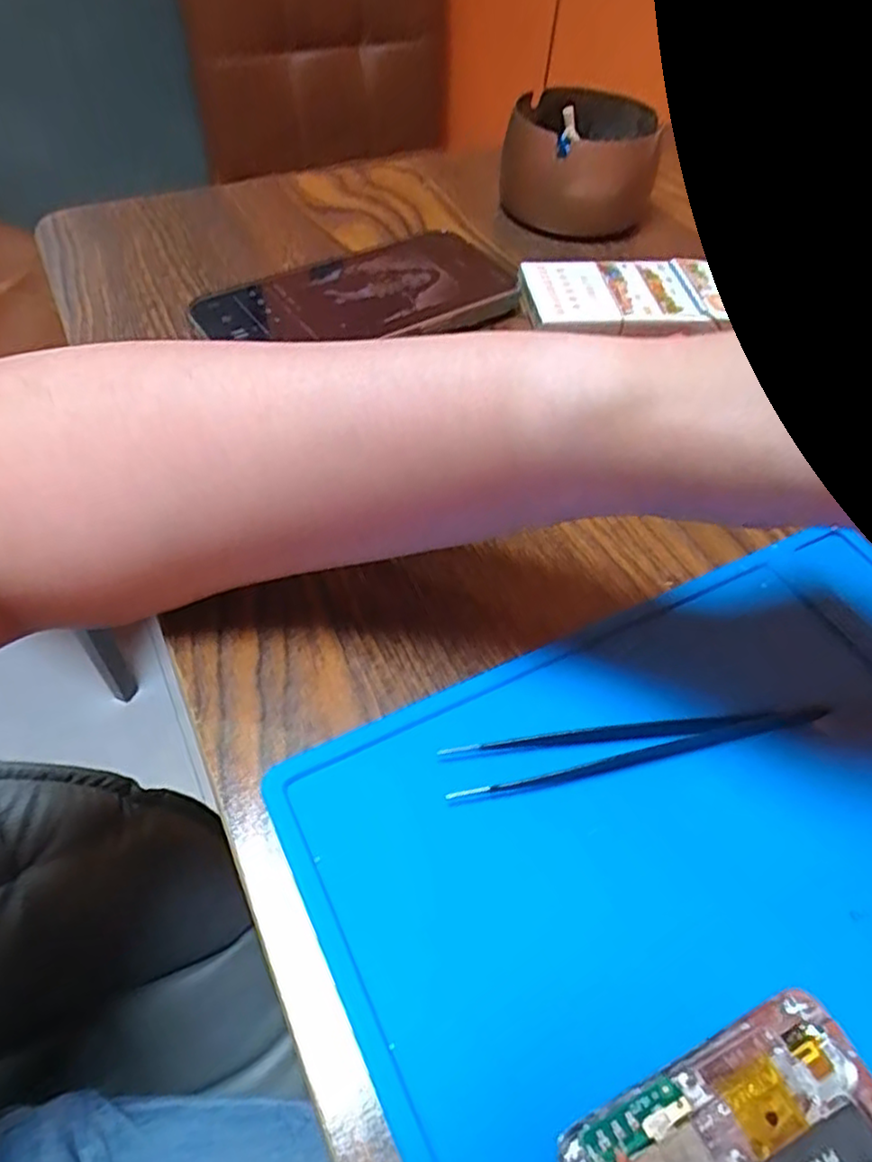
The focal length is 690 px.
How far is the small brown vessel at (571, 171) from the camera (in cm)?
40.2
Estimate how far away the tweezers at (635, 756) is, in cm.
19.5
